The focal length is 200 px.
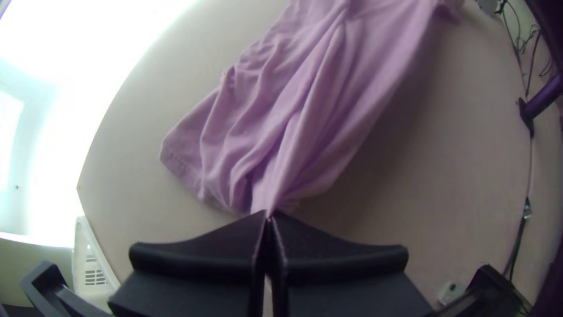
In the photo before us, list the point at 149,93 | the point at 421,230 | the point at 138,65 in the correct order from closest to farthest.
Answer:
the point at 421,230
the point at 149,93
the point at 138,65

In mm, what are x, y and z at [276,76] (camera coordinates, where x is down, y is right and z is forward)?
(-91, 10, 200)

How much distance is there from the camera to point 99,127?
13.68 inches

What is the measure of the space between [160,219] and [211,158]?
0.379 feet

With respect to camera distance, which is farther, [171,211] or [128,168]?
[128,168]

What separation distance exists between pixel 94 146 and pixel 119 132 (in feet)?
0.396

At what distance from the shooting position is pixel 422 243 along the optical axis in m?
0.138

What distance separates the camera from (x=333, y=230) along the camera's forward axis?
170 millimetres

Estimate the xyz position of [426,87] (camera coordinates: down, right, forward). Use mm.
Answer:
(-86, 184, 168)

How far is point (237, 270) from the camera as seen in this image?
0.120ft

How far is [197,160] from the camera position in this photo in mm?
226

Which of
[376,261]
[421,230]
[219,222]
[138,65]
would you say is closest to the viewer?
[376,261]

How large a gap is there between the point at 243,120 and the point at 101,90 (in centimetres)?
52.0

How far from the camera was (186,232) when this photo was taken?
0.703 feet

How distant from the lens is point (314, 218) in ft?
0.583

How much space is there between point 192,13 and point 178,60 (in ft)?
0.537

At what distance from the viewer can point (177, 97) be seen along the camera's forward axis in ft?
0.892

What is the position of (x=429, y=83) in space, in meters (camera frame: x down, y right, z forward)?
(-0.093, 0.191, 0.168)

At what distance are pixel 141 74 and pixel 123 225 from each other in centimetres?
29.7

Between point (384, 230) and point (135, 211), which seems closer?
point (384, 230)

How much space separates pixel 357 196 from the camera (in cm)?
17.0

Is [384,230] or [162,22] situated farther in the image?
[162,22]

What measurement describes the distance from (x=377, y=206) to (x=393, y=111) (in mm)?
100
